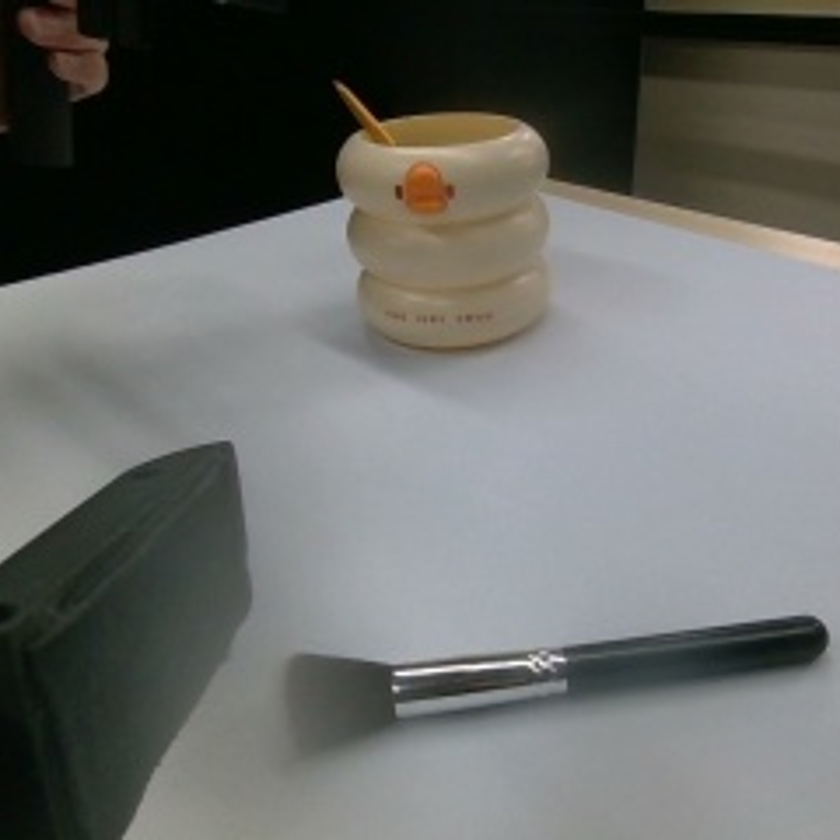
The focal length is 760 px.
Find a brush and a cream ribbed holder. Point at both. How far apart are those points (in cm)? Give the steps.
Brush: at (355, 694), depth ~ 20.6 cm
Cream ribbed holder: at (449, 222), depth ~ 34.0 cm
Gap in the image plane ~ 16.4 cm
Depth gap = 34.0 - 20.6 = 13.4 cm
Total distance = sqrt(gap in the image plane**2 + depth gap**2) = sqrt(16.4**2 + 13.4**2) = 21.2 cm
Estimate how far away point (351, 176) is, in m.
0.35
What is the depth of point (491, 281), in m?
0.36
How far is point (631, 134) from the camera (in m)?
1.43
